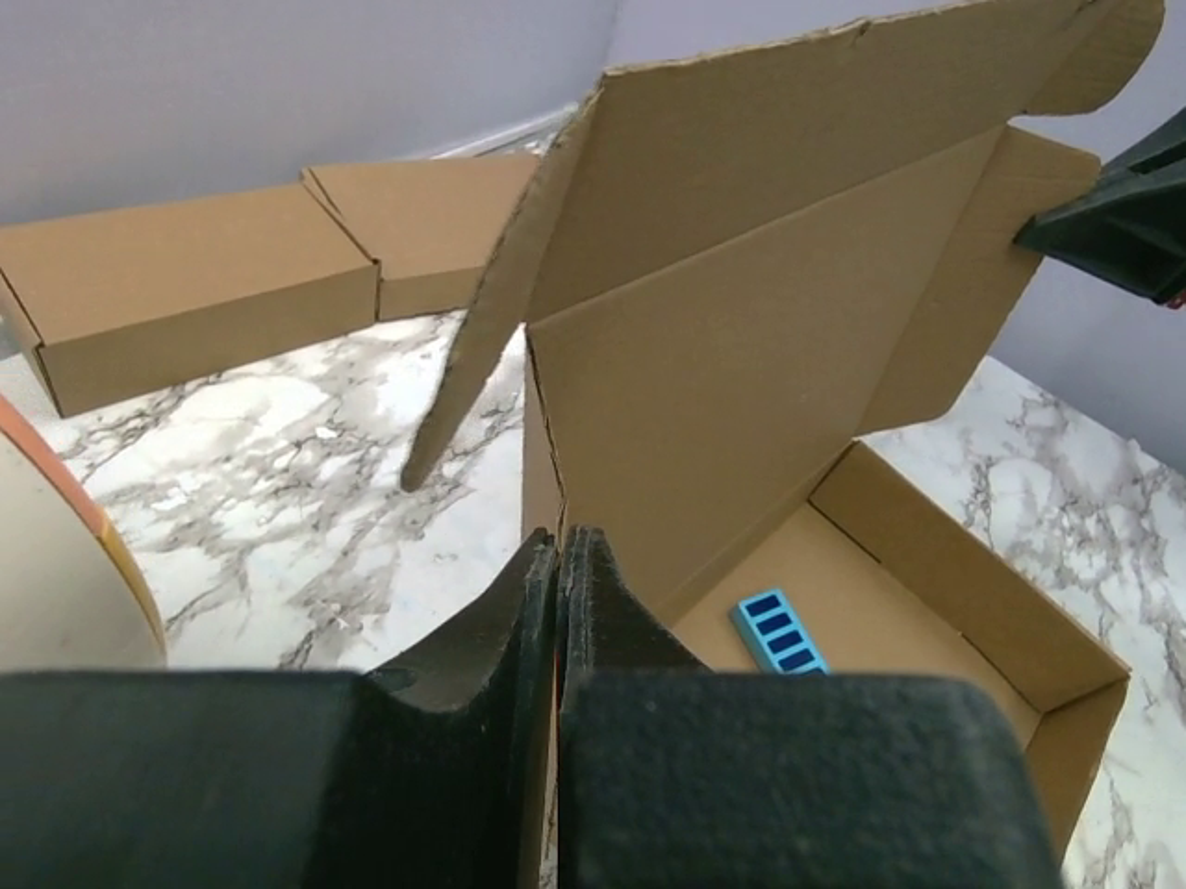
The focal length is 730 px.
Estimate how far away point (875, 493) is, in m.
0.43
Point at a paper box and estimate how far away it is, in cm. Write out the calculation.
Location: (125, 304)
Edges: (14, 328), (341, 233)
Span in pixels = sqrt((341 - 14)^2 + (328 - 233)^2) = 341 px
Physical span: about 17.6 cm
Depth = focal length * physical span / span in pixels = 730 * 17.6 / 341 = 37.7 cm
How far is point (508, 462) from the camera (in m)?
0.44
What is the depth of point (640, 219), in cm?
15.4
